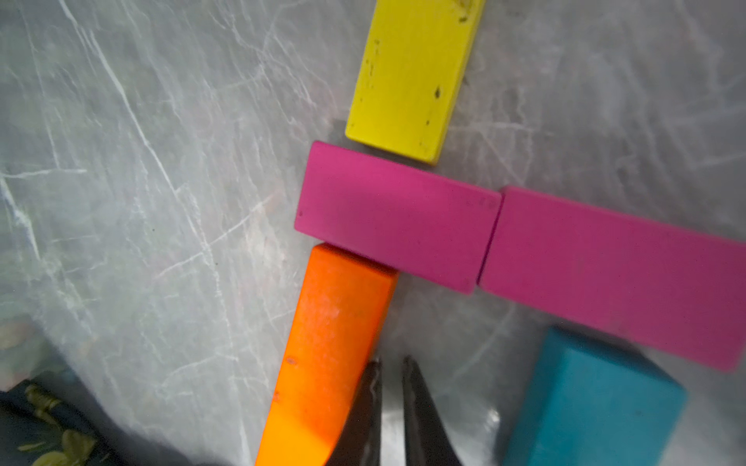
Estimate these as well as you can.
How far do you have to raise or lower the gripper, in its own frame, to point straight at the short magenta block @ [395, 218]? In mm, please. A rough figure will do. Up by 56mm
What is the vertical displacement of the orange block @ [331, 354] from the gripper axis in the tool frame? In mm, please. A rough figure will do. Up by 14mm
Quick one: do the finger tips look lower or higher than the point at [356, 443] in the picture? Higher
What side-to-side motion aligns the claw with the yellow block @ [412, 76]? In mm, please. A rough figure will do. Right by 8mm
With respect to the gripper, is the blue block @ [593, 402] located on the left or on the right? Right
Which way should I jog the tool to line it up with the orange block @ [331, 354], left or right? Left
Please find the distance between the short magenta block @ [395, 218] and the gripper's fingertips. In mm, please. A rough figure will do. 56mm
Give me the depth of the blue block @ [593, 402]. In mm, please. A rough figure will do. 70mm
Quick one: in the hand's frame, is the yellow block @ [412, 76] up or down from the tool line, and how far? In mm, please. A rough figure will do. Up by 90mm
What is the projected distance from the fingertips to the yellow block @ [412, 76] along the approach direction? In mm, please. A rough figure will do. 21mm
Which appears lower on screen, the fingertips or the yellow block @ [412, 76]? The fingertips
